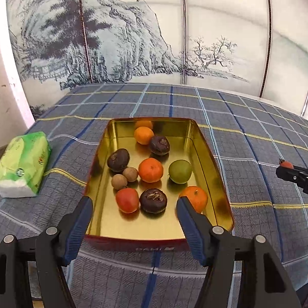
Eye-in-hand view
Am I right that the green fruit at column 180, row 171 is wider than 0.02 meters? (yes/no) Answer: yes
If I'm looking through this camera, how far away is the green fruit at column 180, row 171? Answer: 0.229 meters
